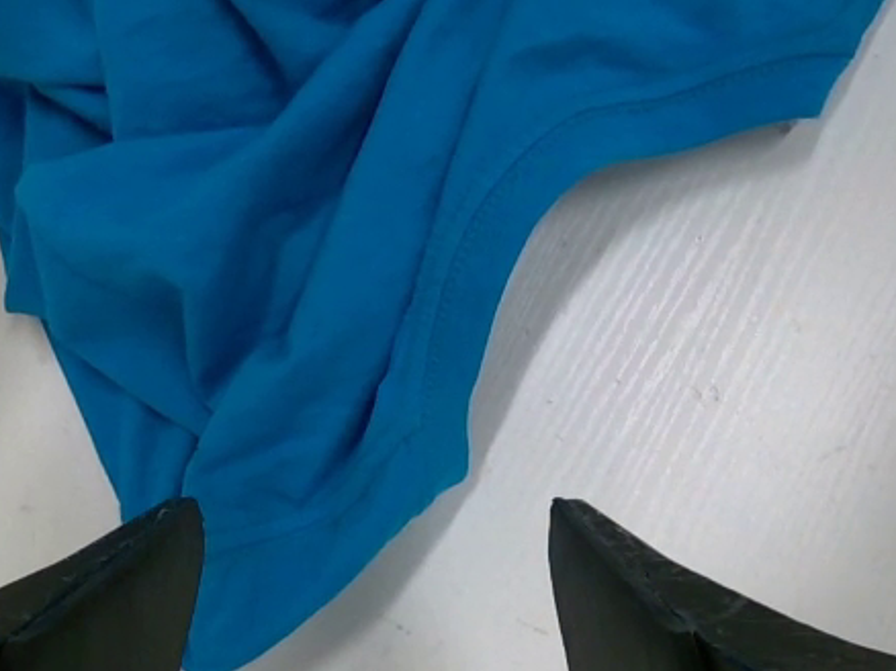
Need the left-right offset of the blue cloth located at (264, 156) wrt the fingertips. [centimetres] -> 3 centimetres to the left.
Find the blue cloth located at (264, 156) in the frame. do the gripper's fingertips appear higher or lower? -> The gripper's fingertips are lower in the frame.
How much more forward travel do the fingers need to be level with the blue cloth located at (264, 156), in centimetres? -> About 11 centimetres, forward only.
